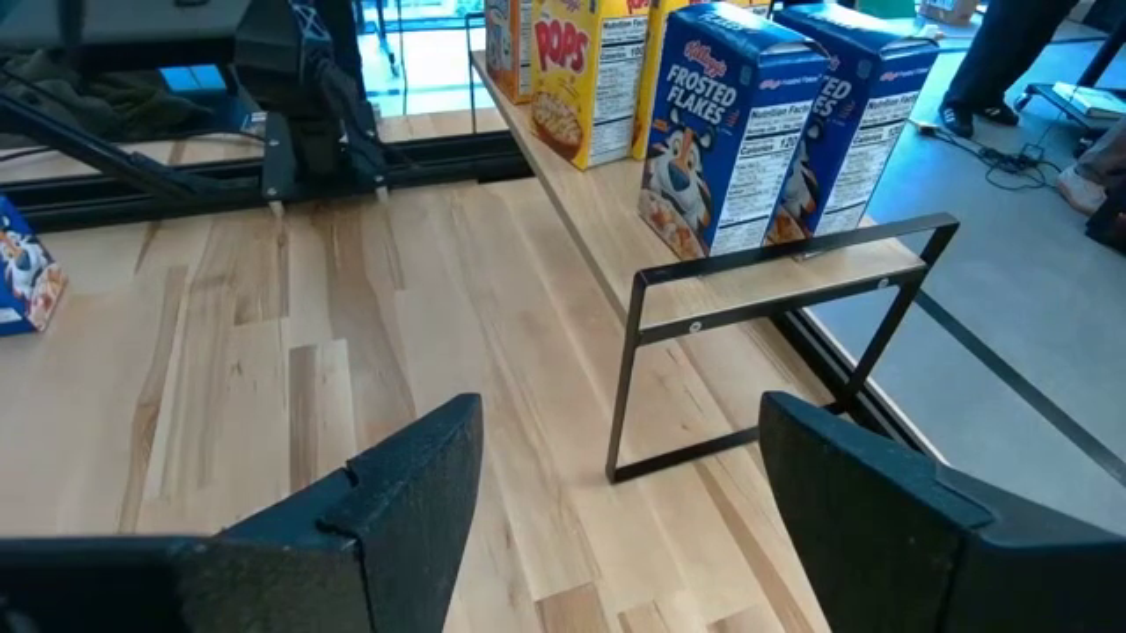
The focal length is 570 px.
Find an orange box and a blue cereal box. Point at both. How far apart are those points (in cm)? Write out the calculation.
Orange box: at (498, 64), depth ≈ 48.5 cm
Blue cereal box: at (741, 67), depth ≈ 25.3 cm
Gap in the image plane ≈ 17.5 cm
Depth gap = 48.5 - 25.3 = 23.2 cm
Distance = √(gap in the image plane² + depth gap²) = √(17.5² + 23.2²) = 29.1 cm
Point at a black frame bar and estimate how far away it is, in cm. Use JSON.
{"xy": [857, 401], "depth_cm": 44.1}
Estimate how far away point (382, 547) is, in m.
0.065
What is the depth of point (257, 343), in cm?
46.6
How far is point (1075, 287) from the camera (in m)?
2.035
